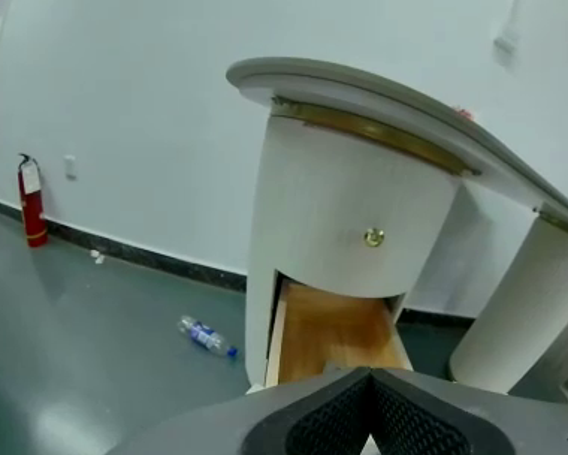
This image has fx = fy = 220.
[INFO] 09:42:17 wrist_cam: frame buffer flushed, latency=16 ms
- What depth does the camera see the surface at column 186, row 385 at? A rough figure will do. Reply in plain English.
- About 24 in.
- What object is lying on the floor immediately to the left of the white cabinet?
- It is a clear plastic bottle with a blue cap.
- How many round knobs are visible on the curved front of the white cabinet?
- One round knob is visible on the cabinet front.
- Estimate depth: the plastic bottle located at column 207, row 339. A rough figure will do. Reply in plain English.
- I'd estimate 28 in.
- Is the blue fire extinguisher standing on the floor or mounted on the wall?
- The fire extinguisher is red rather than blue, and it is standing on the floor.
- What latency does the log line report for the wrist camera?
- The log line reports a latency of 16 ms.
